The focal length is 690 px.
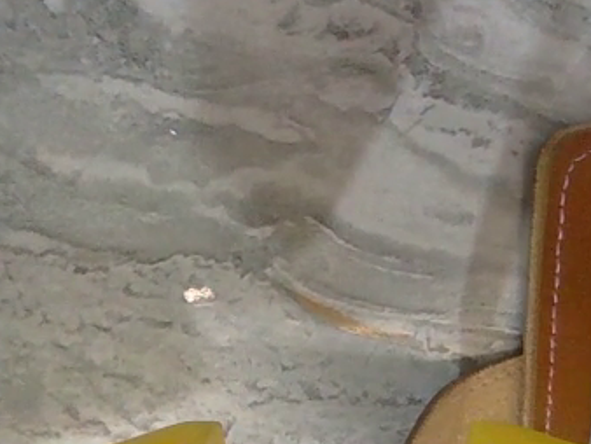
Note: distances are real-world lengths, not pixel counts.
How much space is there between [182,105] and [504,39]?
0.046 meters

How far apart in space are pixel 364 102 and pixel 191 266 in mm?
33

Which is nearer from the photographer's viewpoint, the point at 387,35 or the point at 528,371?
the point at 387,35

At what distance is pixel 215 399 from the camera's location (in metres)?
0.107

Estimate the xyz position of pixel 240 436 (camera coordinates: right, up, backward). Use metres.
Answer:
(-0.009, -0.034, -0.111)

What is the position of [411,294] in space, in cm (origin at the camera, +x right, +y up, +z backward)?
(1.9, -1.1, -10.9)

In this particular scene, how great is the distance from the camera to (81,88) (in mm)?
83

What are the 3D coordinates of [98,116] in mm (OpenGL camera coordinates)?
(-24, 13, -85)

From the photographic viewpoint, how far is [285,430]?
0.371 feet

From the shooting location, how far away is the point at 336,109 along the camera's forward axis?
3.64 inches

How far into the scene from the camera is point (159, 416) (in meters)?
0.106

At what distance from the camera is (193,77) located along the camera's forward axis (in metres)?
0.086

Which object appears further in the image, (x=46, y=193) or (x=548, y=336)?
(x=548, y=336)

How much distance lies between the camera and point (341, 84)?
9.1 cm

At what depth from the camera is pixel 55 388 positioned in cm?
9.9

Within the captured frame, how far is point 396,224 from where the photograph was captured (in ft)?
0.336

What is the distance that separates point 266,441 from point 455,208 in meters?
0.048

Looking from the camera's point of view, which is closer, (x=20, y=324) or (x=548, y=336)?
(x=20, y=324)

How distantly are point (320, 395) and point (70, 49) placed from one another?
0.065 meters
